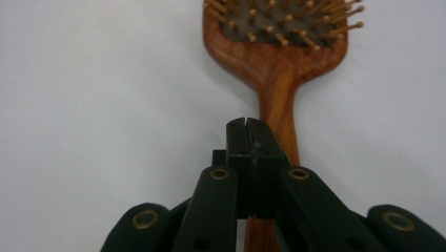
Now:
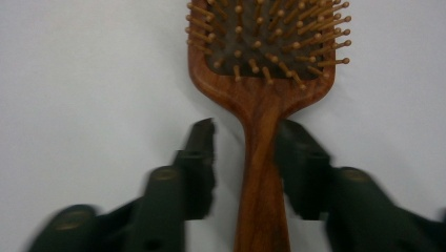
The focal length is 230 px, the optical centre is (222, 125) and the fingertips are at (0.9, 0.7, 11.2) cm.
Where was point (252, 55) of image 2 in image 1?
[267, 21]
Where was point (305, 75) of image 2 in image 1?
[319, 42]
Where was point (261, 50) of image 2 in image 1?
[275, 17]
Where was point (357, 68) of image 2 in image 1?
[369, 39]
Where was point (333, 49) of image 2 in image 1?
[345, 18]
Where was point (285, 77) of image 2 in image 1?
[299, 44]
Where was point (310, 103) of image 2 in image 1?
[324, 72]
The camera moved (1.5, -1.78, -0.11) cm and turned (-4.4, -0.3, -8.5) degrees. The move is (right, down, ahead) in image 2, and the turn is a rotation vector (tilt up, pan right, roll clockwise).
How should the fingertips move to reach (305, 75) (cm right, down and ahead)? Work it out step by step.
In image 1: (319, 42)
Lens distortion: small
Corrected for the turn = (319, 42) rotated by (4.4, 0.3, 8.5) degrees = (336, 37)
Shift in y = 37 - 75 = -38 px
Pixels from centre = 37 - 125 = -88 px
Depth = (focal length * move down - pixels from centre * move ahead) / shift = (230 * (-1.78) - (-88) * (-0.11)) / (-38) = (-409.4 - 9.68) / (-38) = -419.08 / (-38) = 11.0 cm
Right of the camera = (x - centre x) * depth / focal length = (305 - 222) * 11.0 / 230 = 4.0 cm
Down from the camera = (y - centre y) * depth / focal length = (75 - 125) * 11.0 / 230 = -2.4 cm
Offset = (right, down, depth) - fingertips = (4.0, -2.4, 11.0) - (0.9, 0.7, 11.2) = (3.1, -3.1, -0.2) cm
Between the fingers? no
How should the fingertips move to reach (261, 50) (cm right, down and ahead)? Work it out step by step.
In image 1: (275, 17)
Lens distortion: small
Corrected for the turn = (275, 17) rotated by (4.4, 0.3, 8.5) degrees = (296, 4)
Shift in y = 4 - 50 = -46 px
Pixels from centre = 4 - 125 = -121 px
Depth = (focal length * move down - pixels from centre * move ahead) / shift = (230 * (-1.78) - (-121) * (-0.11)) / (-46) = (-409.4 - 13.31) / (-46) = -422.71 / (-46) = 9.2 cm
Right of the camera = (x - centre x) * depth / focal length = (261 - 222) * 9.2 / 230 = 1.6 cm
Down from the camera = (y - centre y) * depth / focal length = (50 - 125) * 9.2 / 230 = -3.0 cm
Offset = (right, down, depth) - fingertips = (1.6, -3.0, 9.2) - (0.9, 0.7, 11.2) = (0.7, -3.7, -2.0) cm
Between the fingers? no
